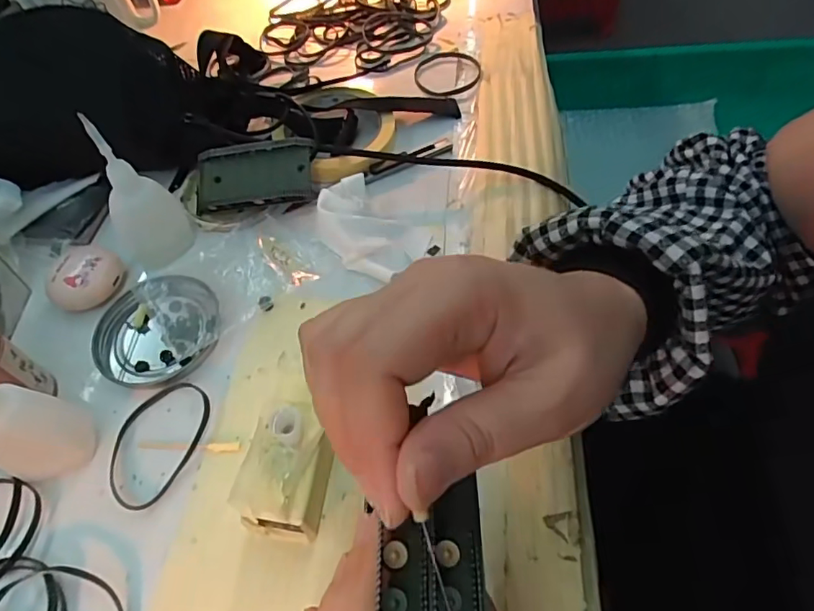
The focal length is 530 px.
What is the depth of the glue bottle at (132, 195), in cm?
34.4
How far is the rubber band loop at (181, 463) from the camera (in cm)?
29.8
